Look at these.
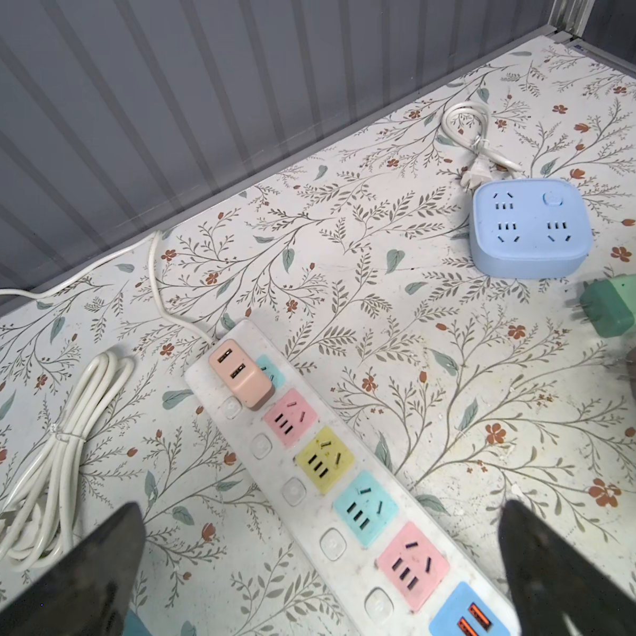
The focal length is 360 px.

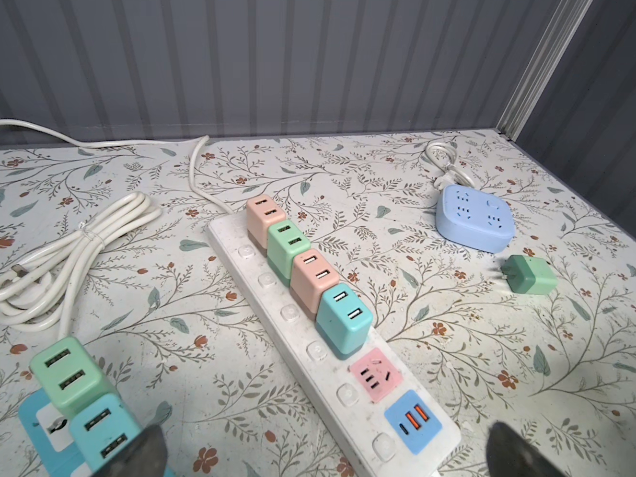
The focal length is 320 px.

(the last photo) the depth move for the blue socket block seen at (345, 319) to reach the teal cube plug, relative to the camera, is farther
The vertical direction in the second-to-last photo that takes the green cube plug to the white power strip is down.
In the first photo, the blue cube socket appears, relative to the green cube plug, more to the left.
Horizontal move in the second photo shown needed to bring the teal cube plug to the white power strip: left.
